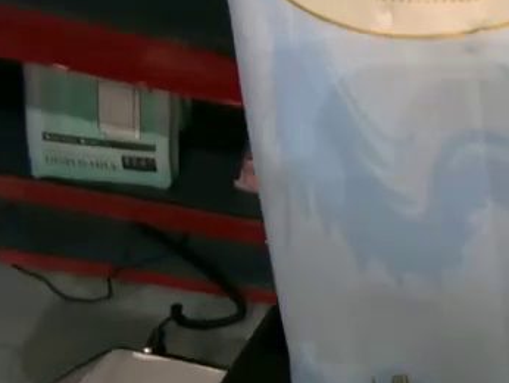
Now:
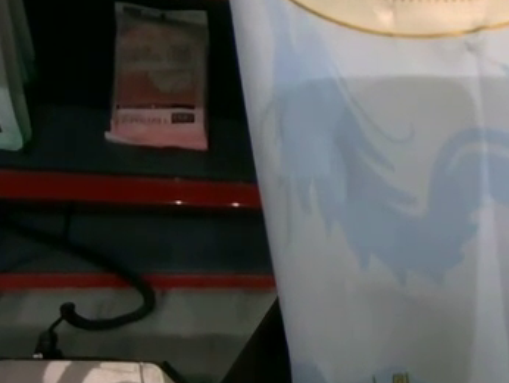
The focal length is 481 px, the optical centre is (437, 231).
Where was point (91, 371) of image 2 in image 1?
[184, 369]
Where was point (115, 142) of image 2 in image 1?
[241, 189]
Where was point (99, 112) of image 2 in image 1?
[232, 160]
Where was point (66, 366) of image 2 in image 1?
[166, 362]
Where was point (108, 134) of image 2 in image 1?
[236, 182]
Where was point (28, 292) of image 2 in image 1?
[146, 287]
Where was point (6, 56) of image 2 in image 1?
[171, 111]
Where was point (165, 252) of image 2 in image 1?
[262, 271]
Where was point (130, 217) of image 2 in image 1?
hidden
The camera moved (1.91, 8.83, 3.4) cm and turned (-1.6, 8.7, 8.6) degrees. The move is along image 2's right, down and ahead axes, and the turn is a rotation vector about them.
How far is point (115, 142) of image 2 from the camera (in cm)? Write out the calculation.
Same point in image 1: (241, 189)
Lens distortion: small
Corrected for the turn = (241, 189) rotated by (1.6, -8.7, -8.6) degrees = (144, 210)
Shift in y = 210 − 142 = 68 px
Pixels from centre = 210 − 231 = -21 px
Depth = (focal length × move down − pixels from centre × move ahead) ÷ shift = (481 × 8.83 − (-21) × 3.4) ÷ 68 = (4247.23 − (-71.4)) ÷ 68 = 4318.63 ÷ 68 = 63.5 cm
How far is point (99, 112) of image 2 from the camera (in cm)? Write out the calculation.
Same point in image 1: (232, 160)
Lens distortion: small
Corrected for the turn = (232, 160) rotated by (1.6, -8.7, -8.6) degrees = (128, 180)
Shift in y = 180 − 112 = 68 px
Pixels from centre = 180 − 231 = -51 px
Depth = (focal length × move down − pixels from centre × move ahead) ÷ shift = (481 × 8.83 − (-51) × 3.4) ÷ 68 = (4247.23 − (-173.4)) ÷ 68 = 4420.63 ÷ 68 = 65.0 cm
